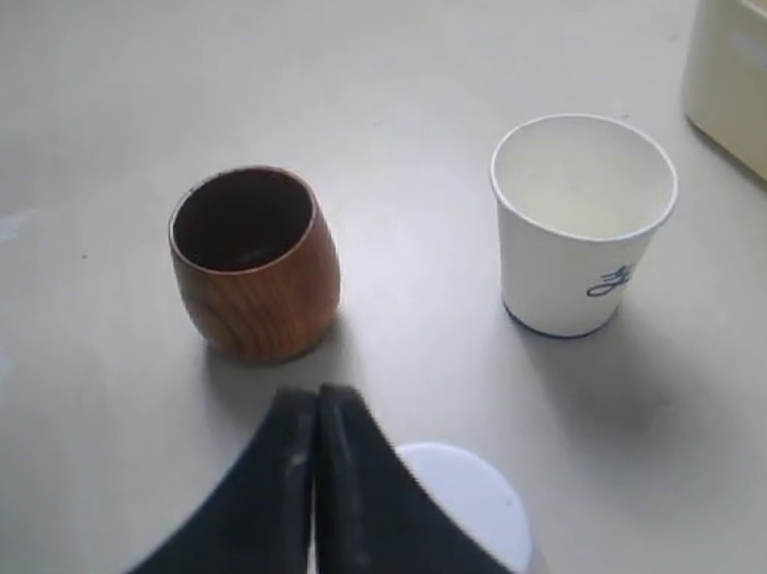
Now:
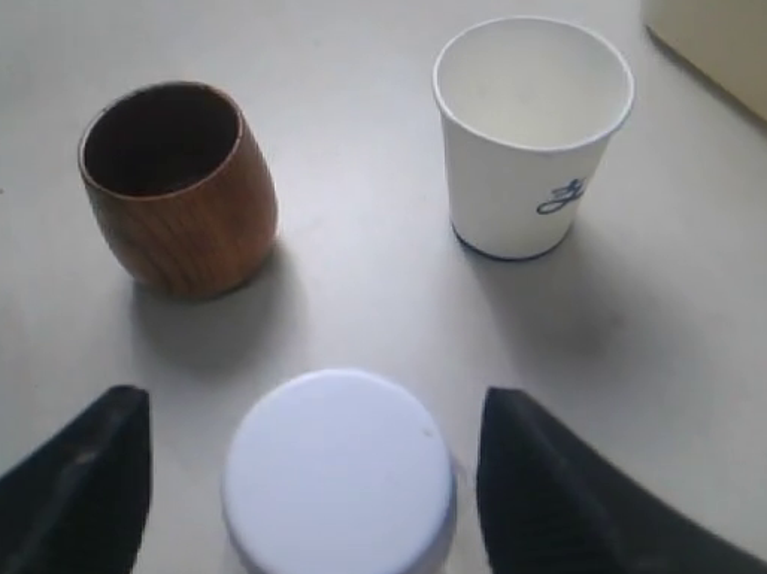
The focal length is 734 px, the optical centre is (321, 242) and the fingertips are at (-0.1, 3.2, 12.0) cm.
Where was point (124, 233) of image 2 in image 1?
[205, 303]
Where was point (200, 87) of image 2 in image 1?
[276, 172]
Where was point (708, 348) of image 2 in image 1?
[750, 431]
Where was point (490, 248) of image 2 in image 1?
[540, 325]
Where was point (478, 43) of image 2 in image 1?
[532, 140]
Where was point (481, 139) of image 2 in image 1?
[536, 228]
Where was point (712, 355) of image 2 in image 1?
[755, 438]
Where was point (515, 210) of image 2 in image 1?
[566, 293]
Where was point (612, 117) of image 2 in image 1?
[658, 211]
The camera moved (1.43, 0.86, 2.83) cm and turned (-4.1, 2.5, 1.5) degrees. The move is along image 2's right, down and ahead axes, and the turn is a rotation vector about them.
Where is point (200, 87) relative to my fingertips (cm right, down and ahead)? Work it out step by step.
Match in image 1: (276, 172)
Lens distortion: small
Corrected for the turn = (276, 172) rotated by (4.1, -2.5, -1.5) degrees = (241, 120)
Shift in x = 241 − 200 = 41 px
Pixels from centre = 241 − 321 = -80 px
Depth = (focal length × move right − pixels from centre × move ahead) ÷ shift = (734 × 1.43 − (-80) × 2.83) ÷ 41 = (1049.62 − (-226.4)) ÷ 41 = 1276.02 ÷ 41 = 31.1 cm
Right of the camera = (x − centre x) × depth ÷ focal length = (200 − 321) × 31.1 ÷ 734 = -5.1 cm
Down from the camera = (y − centre y) × depth ÷ focal length = (87 − 242) × 31.1 ÷ 734 = -6.6 cm
Offset = (right, down, depth) − fingertips = (-5.1, -6.6, 31.1) − (-0.1, 3.2, 12.0) = (-5.0, -9.8, 19.1) cm
Would closing now pinch that exact spot? no
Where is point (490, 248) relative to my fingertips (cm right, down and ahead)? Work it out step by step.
Match in image 1: (540, 325)
Lens distortion: small
Corrected for the turn = (540, 325) rotated by (4.1, -2.5, -1.5) degrees = (506, 266)
Shift in y = 266 − 248 = 18 px
Pixels from centre = 266 − 242 = 24 px
Depth = (focal length × move down − pixels from centre × move ahead) ÷ shift = (734 × 0.86 − 24 × 2.83) ÷ 18 = (631.24 − 67.92) ÷ 18 = 563.32 ÷ 18 = 31.3 cm
Right of the camera = (x − centre x) × depth ÷ focal length = (490 − 321) × 31.3 ÷ 734 = 7.2 cm
Down from the camera = (y − centre y) × depth ÷ focal length = (248 − 242) × 31.3 ÷ 734 = 0.3 cm
Offset = (right, down, depth) − fingertips = (7.2, 0.3, 31.3) − (-0.1, 3.2, 12.0) = (7.3, -2.9, 19.3) cm
Would closing now pinch that exact spot? no
